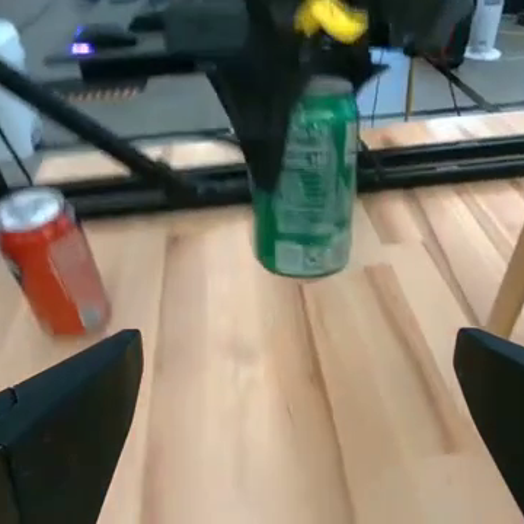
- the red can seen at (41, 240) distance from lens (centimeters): 35.9
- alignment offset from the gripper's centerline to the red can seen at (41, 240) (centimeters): 17.7 left, then 5.4 down
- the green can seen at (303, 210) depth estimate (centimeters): 29.0
